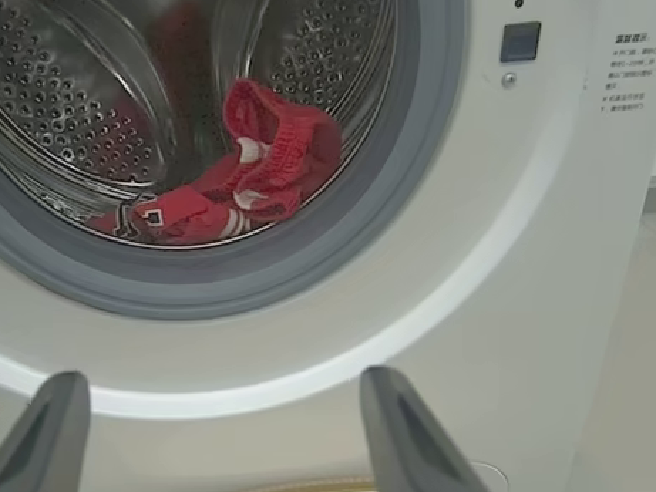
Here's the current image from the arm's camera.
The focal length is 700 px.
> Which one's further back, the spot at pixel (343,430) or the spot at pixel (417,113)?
the spot at pixel (343,430)
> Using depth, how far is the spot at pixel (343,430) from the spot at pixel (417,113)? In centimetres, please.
22.6 cm
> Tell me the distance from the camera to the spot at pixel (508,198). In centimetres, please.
44.6 cm
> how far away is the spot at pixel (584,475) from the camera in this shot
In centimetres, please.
70.1 cm
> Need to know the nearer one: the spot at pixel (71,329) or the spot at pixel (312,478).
the spot at pixel (71,329)
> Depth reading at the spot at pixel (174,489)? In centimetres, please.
49.1 cm
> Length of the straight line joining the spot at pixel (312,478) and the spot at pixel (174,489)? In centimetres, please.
10.2 cm
